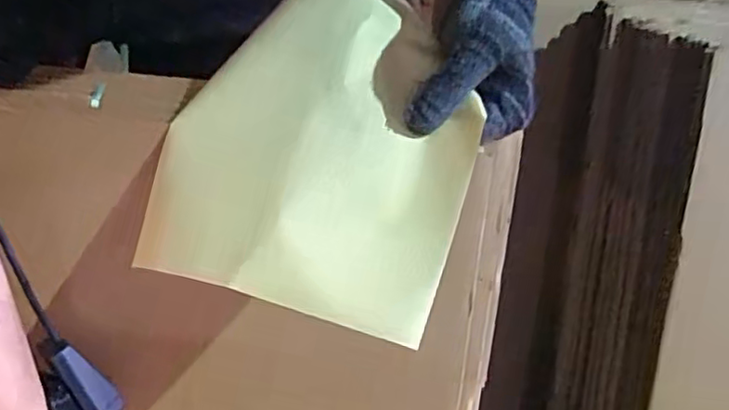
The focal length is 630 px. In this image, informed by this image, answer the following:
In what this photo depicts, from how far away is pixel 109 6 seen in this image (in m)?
0.498

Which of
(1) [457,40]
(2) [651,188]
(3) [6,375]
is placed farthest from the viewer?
(2) [651,188]

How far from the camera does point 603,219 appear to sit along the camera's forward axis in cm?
90.7

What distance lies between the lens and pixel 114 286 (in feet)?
1.396

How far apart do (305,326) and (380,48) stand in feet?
0.720

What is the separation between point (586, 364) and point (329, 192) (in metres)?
0.687

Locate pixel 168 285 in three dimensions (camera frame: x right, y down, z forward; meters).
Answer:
(-0.143, 0.059, 0.438)

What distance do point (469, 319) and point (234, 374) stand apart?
18.6cm

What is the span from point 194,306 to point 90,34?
0.237 m

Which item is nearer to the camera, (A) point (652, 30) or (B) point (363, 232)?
(B) point (363, 232)

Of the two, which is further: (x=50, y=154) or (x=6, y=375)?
(x=50, y=154)

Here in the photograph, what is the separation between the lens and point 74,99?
1.578ft

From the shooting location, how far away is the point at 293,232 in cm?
37.1

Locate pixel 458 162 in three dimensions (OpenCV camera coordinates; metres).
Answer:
(0.056, -0.025, 0.400)

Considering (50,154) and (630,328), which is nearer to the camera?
(50,154)

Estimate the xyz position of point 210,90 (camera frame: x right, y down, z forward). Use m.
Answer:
(-0.112, -0.082, 0.444)

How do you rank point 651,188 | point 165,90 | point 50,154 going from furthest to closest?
point 651,188 > point 165,90 > point 50,154

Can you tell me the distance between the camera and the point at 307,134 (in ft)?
1.336

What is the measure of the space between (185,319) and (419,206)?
191 millimetres

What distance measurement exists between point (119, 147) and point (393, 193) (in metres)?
0.249

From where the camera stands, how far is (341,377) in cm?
48.4

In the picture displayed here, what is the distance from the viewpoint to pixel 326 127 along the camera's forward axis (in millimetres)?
412

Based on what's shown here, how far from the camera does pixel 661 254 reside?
824mm
